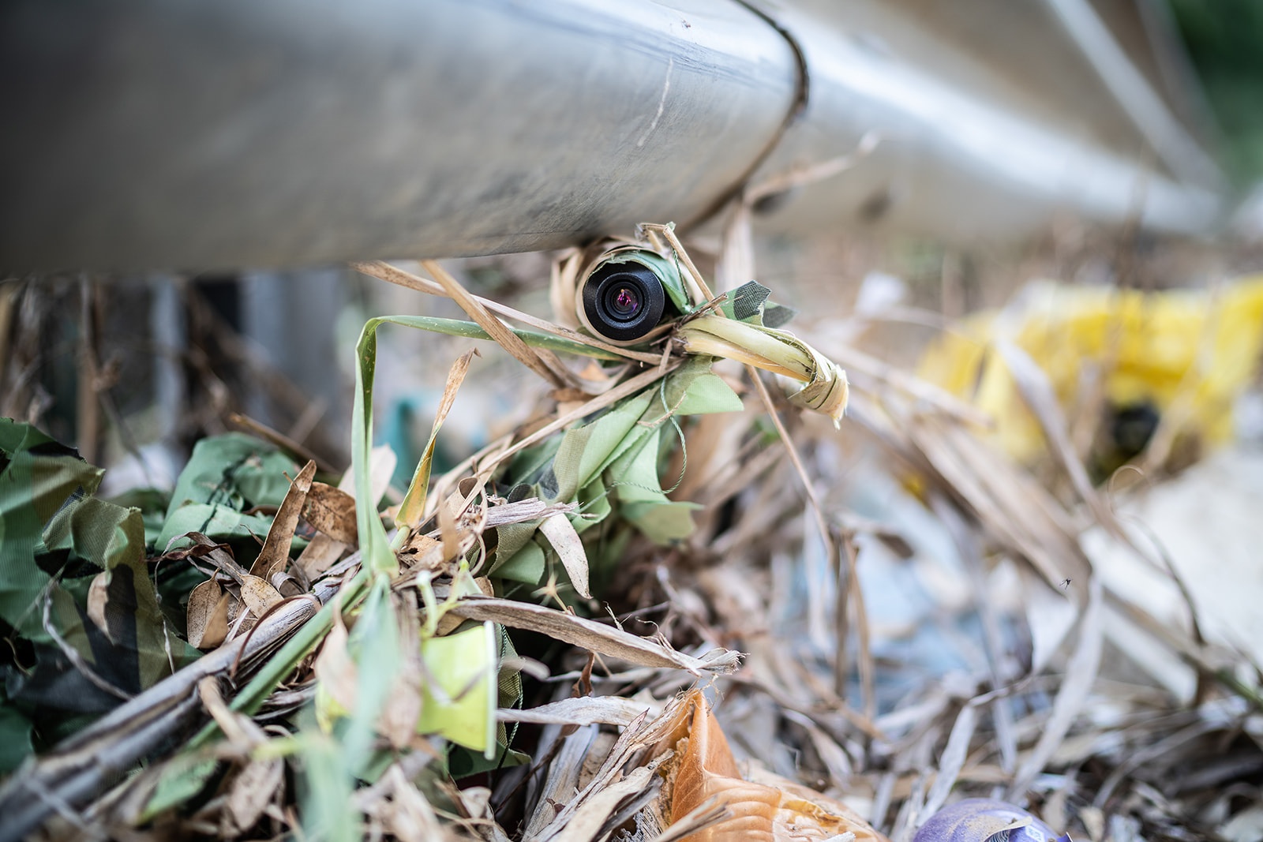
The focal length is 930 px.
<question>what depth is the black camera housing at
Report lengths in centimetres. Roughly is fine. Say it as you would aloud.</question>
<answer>Twenty-eight centimetres.</answer>
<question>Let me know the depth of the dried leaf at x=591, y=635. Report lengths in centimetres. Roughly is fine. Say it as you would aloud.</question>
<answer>Twenty-six centimetres.</answer>
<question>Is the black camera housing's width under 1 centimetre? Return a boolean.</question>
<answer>False</answer>
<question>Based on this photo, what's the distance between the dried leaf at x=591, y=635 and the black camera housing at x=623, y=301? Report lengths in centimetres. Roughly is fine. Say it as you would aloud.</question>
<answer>Ten centimetres.</answer>
